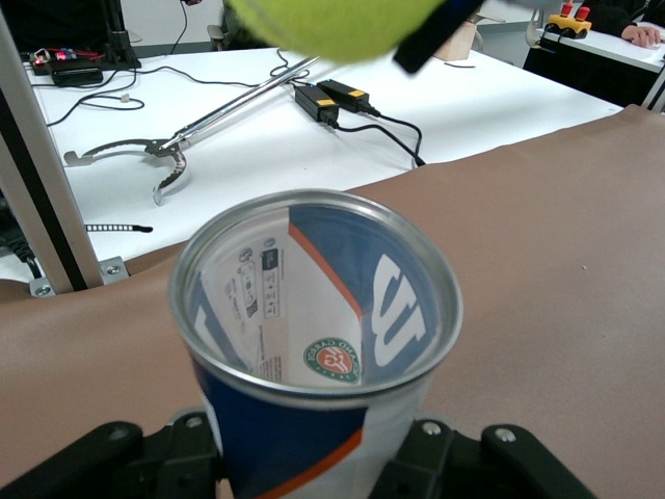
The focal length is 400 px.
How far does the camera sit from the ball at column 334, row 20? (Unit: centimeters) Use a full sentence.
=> The range from the camera to the ball at column 334, row 20 is 12.9 cm.
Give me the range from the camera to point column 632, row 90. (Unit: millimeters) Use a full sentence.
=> The distance between the lens and point column 632, row 90 is 1446 mm.
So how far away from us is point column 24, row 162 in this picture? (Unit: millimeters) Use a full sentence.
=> Measured from the camera, point column 24, row 162 is 275 mm away.
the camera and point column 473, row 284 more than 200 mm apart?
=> Yes
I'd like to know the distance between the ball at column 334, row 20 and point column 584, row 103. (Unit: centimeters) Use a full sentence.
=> The direct distance between the ball at column 334, row 20 and point column 584, row 103 works out to 107.4 cm.
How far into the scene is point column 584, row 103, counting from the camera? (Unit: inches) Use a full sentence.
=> Along the camera's viewing axis, point column 584, row 103 is 38.1 in out.
